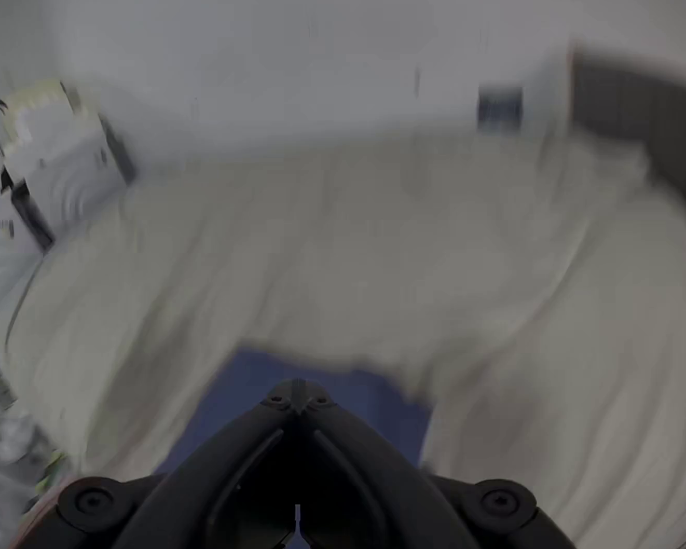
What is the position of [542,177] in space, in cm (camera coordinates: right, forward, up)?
(36.1, 43.5, 16.1)

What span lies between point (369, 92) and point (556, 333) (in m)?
1.04

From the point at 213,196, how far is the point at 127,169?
1.11 m

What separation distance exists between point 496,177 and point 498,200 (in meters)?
0.07

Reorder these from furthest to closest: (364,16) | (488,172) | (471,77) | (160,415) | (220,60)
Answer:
(220,60), (471,77), (364,16), (488,172), (160,415)

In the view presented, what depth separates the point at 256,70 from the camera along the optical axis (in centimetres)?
96.5

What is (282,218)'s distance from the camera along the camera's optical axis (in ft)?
1.70

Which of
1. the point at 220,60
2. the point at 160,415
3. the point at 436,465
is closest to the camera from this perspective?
the point at 436,465

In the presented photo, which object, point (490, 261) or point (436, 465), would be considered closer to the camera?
point (436, 465)

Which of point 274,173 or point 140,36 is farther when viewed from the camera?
point 140,36

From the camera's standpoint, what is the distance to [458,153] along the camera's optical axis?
1.832 ft

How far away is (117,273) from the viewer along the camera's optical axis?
528 mm

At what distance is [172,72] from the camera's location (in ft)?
3.27

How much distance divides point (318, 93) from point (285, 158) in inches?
18.48

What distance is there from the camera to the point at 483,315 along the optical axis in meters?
0.30

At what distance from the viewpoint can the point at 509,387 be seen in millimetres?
243

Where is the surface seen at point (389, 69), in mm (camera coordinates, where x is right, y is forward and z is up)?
(193, 893, 730)

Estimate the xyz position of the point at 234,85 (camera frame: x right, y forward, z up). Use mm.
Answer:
(-444, 1025, 810)

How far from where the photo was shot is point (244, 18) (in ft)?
2.64

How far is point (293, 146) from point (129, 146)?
3.898 ft

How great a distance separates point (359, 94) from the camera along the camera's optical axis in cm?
98.4

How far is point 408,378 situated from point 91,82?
6.735ft

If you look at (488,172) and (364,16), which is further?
(364,16)
